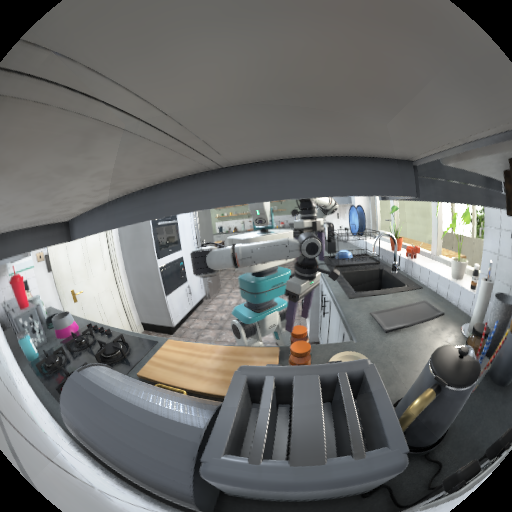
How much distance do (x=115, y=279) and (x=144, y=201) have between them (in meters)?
2.39

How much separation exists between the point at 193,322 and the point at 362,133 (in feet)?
9.47

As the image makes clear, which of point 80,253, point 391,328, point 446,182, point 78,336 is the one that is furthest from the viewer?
point 80,253

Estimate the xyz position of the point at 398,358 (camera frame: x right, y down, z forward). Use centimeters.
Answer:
(47.1, 33.9, 45.3)

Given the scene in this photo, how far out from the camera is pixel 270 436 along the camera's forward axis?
21.7cm

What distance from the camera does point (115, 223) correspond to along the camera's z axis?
307mm

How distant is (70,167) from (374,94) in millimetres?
247

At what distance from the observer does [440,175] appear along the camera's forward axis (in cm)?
29.1

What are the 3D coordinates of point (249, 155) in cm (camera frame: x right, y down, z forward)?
(-0.8, -12.1, 21.1)

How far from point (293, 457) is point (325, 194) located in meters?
0.35

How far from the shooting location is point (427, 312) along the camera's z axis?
2.023ft

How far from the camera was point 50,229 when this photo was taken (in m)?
0.28

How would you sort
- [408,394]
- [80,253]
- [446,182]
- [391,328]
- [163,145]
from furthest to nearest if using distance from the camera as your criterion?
[80,253] → [391,328] → [446,182] → [408,394] → [163,145]

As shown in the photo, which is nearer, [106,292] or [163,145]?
[163,145]

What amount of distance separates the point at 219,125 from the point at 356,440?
38.2 cm

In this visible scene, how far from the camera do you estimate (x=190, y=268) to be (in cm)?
286.4

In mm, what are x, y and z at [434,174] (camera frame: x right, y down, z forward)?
(432, -197, 295)

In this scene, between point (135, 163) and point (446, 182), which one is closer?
point (135, 163)

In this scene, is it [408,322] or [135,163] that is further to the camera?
[408,322]

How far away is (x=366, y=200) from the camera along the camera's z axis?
208.9 cm

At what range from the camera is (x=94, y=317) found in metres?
1.59

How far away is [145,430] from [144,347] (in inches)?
22.49

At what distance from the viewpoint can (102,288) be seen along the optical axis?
70.22 inches
